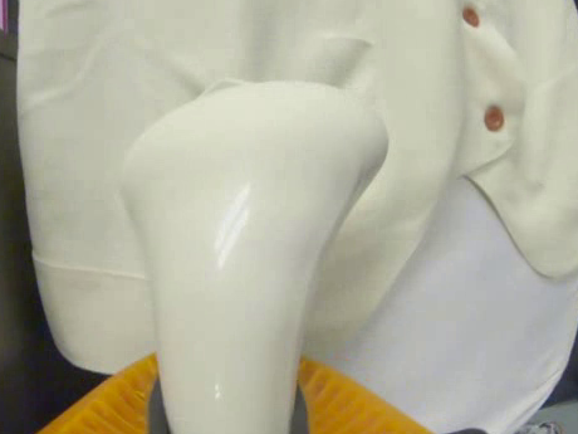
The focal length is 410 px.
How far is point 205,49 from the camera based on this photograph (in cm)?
17.4

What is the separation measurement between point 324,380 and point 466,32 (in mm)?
239

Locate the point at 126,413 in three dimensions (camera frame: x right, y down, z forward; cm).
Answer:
(-4.3, 6.5, 9.7)

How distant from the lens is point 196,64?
0.571 ft

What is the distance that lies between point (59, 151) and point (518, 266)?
300 millimetres

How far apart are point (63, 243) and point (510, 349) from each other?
0.31 m

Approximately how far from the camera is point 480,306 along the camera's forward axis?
25.4 cm

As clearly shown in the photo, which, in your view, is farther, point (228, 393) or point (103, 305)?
point (103, 305)

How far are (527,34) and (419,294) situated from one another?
0.24m

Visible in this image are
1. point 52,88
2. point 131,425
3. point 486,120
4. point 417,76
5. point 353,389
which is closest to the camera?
point 131,425

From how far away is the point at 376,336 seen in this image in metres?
0.22

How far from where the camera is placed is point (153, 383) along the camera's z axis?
11.5cm

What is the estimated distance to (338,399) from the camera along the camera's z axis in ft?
0.36

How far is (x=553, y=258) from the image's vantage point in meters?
0.27

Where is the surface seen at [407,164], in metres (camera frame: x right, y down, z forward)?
(0.063, -0.030, 0.208)

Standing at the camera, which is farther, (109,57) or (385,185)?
(385,185)

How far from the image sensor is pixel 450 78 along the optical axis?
0.694 feet
